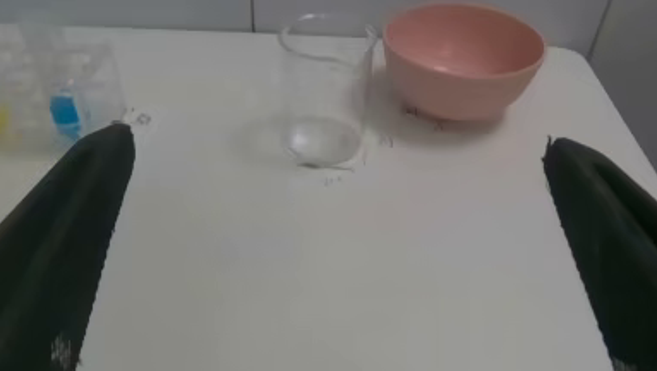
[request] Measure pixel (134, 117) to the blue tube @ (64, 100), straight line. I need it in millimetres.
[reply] around 85 mm
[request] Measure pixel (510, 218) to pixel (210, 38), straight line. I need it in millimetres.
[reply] around 407 mm
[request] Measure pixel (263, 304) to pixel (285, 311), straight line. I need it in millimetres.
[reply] around 16 mm
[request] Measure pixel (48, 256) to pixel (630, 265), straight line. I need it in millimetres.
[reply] around 92 mm
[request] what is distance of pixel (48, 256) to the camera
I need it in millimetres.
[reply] around 81 mm
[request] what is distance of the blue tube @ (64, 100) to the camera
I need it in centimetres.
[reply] around 45.3 cm
